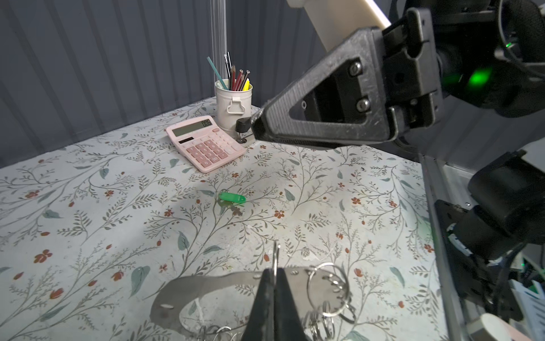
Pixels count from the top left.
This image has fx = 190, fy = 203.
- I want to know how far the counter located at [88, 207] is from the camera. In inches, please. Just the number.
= 11.8
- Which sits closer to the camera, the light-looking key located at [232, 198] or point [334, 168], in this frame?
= light-looking key located at [232, 198]
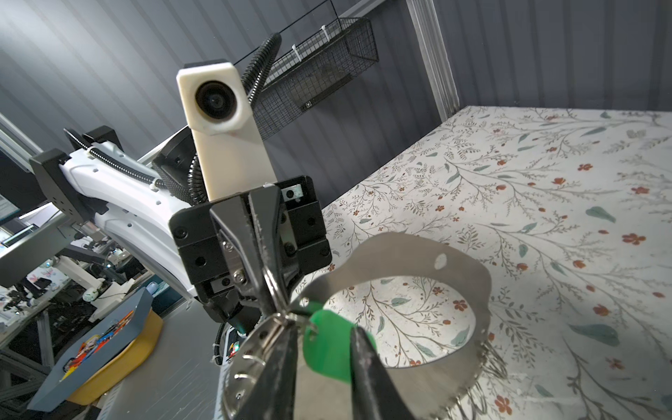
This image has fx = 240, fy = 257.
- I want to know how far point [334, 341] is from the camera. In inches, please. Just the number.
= 3.7
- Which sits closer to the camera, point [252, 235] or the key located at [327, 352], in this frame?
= key located at [327, 352]
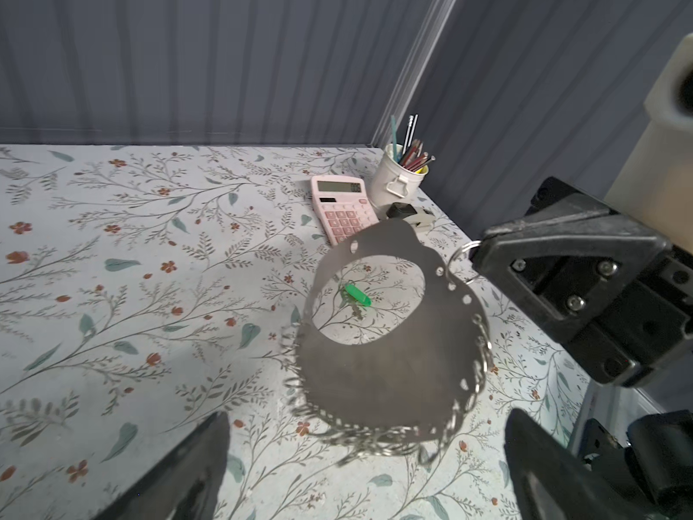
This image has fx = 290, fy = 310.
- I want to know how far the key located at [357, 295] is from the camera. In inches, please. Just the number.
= 17.1
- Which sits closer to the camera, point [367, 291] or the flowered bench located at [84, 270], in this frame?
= flowered bench located at [84, 270]
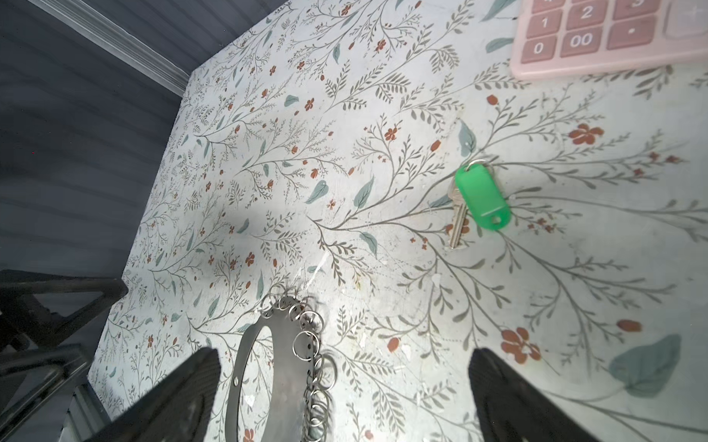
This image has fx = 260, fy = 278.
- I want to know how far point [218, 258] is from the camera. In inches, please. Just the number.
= 14.1
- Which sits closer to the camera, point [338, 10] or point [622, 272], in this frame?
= point [622, 272]
